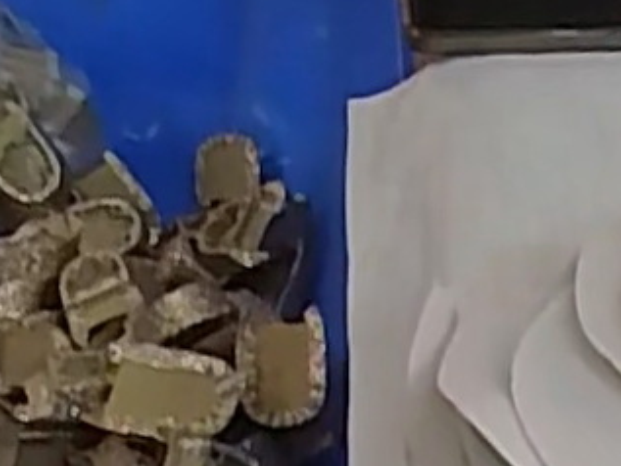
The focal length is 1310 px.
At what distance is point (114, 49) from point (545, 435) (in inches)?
27.47

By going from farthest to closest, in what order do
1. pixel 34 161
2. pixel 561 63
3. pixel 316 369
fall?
1. pixel 34 161
2. pixel 316 369
3. pixel 561 63

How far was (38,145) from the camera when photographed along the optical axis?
76.2cm

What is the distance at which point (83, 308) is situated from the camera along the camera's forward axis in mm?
694

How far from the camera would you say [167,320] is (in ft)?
2.063

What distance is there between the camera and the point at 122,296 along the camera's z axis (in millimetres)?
685

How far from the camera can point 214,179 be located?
85.3 cm

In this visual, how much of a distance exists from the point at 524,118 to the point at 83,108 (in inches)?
15.20

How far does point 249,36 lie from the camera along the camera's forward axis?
3.018 feet

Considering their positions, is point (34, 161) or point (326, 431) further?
point (34, 161)

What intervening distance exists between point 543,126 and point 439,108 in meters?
0.049

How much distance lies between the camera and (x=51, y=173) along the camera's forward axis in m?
0.760

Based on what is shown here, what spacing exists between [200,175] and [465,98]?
1.178 feet

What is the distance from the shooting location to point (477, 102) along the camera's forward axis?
0.525 m

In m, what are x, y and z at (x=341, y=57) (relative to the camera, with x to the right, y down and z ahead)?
(0.021, -0.116, 0.862)

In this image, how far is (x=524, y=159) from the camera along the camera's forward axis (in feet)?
1.577

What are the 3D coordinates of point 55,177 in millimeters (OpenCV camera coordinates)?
(-147, -32, 761)

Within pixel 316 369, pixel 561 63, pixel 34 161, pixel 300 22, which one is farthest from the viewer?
pixel 300 22

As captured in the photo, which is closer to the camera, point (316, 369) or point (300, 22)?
point (316, 369)

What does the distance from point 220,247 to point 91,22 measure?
0.292 meters

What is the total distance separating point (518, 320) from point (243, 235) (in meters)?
0.378

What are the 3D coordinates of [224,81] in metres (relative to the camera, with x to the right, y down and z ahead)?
(-0.062, -0.108, 0.934)

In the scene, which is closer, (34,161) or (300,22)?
(34,161)
